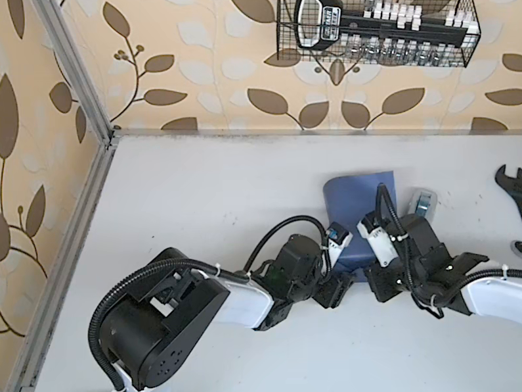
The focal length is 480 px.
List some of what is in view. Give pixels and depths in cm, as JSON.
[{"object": "black socket set rail", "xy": [322, 20], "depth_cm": 85.1}, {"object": "black adjustable wrench", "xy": [519, 186], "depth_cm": 110.7}, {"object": "red handled ratchet wrench", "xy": [517, 246], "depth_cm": 100.4}]
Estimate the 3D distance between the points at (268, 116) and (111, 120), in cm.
41.2
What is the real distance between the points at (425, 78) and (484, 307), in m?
0.653
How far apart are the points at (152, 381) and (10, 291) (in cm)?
54.8
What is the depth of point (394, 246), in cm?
73.5
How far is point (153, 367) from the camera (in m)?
0.480
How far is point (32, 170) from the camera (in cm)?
96.9
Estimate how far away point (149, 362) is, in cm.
48.5
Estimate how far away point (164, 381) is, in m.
0.521
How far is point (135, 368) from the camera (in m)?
0.489
